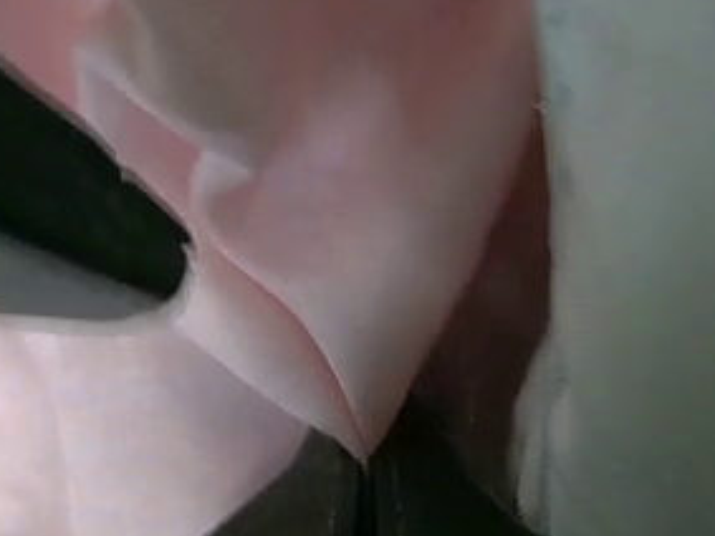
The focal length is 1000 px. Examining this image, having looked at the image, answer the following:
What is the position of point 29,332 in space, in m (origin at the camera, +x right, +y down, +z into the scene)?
(-0.049, 0.010, 0.149)

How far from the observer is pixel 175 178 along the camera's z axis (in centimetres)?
12.5

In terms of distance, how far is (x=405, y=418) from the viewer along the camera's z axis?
128mm

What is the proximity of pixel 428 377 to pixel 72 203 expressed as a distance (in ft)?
0.24

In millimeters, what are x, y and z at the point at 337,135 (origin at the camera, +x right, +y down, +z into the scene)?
(-2, -16, 119)

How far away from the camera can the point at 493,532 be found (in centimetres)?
8.9

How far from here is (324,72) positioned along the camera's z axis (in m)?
0.12

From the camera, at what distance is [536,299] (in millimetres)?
120

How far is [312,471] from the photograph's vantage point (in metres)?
0.11

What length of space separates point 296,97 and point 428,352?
3.4cm

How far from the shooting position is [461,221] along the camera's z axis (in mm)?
115

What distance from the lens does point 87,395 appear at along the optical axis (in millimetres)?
144

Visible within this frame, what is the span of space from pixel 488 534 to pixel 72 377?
7.7 cm

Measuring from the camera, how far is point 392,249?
0.12 m

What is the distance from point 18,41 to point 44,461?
0.199 ft

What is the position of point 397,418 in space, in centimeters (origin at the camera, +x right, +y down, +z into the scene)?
(0.5, 1.9, 12.4)
